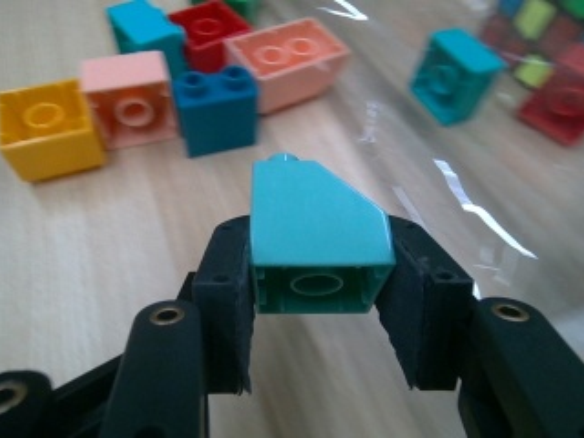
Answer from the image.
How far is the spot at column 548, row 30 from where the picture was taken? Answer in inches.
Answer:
7.8 in.
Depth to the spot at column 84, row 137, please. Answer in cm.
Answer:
14.4 cm.
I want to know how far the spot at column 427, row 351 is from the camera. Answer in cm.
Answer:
7.3 cm.
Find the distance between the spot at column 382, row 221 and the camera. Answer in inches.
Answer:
3.0 in.
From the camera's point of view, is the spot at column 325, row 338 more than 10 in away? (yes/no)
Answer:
No.
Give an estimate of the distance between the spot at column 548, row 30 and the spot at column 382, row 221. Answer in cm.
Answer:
18.8 cm.
